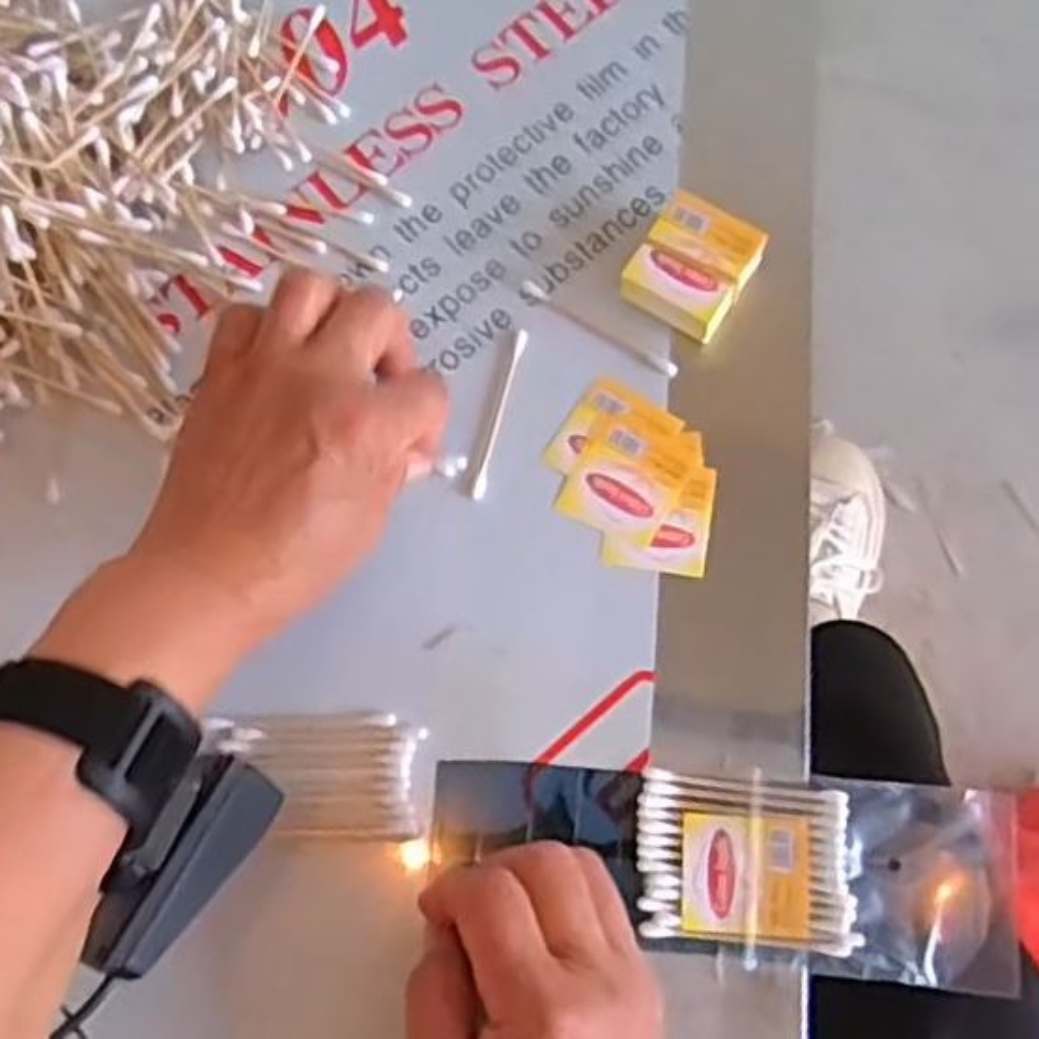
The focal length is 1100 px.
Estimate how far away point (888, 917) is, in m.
0.382
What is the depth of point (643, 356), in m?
0.441
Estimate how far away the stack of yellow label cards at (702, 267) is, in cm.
43.8
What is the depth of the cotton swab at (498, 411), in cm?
43.6
